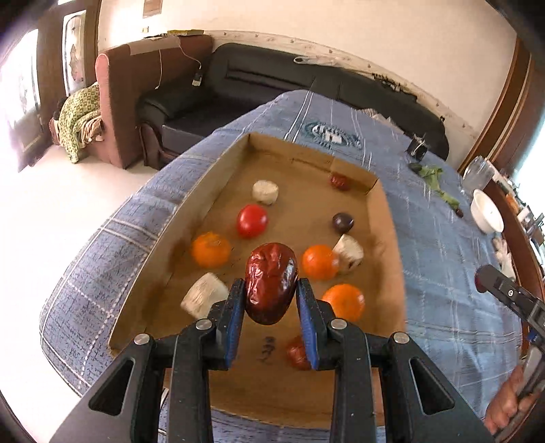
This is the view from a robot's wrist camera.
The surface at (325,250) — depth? 177 millimetres from the camera.
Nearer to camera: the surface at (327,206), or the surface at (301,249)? The surface at (301,249).
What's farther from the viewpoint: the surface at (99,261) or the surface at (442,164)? The surface at (442,164) sits farther back.
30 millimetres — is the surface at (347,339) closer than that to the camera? Nope.
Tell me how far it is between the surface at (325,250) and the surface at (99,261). I'd say 210 millimetres.
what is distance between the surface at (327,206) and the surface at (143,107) Roughly 1345 millimetres in a straight line.
